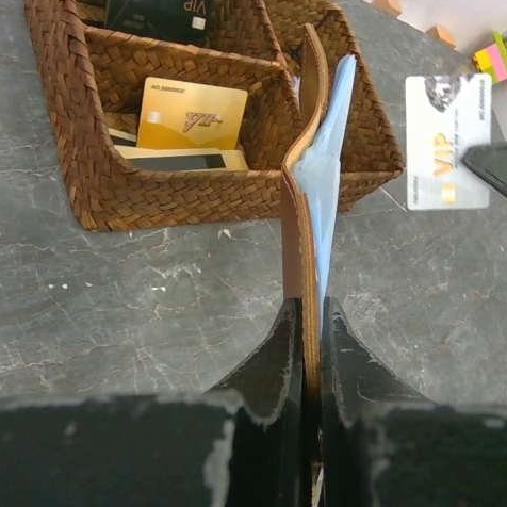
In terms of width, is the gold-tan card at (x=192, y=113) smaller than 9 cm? Yes.
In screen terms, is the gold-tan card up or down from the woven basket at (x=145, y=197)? Up.
